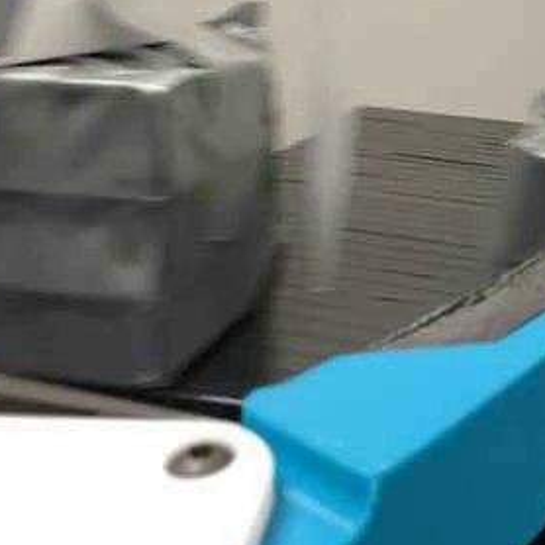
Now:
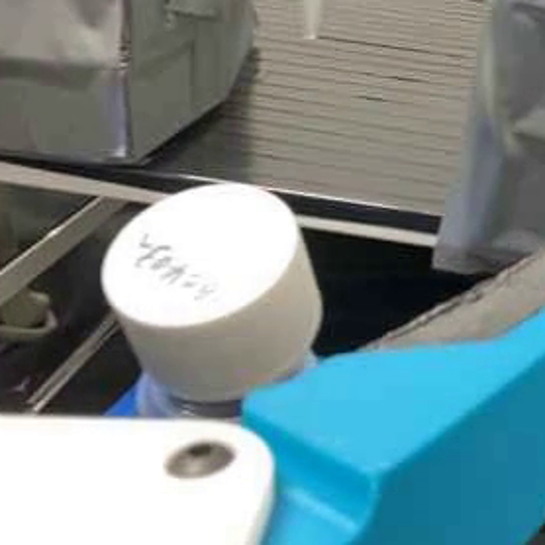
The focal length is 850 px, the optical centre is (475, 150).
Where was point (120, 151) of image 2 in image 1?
[154, 377]
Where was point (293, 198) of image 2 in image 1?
hidden
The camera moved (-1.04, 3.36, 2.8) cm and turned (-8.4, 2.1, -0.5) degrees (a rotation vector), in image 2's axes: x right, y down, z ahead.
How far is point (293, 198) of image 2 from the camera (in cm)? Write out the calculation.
In image 1: hidden, so can't triangulate
Depth by eye ≈ 29.1 cm
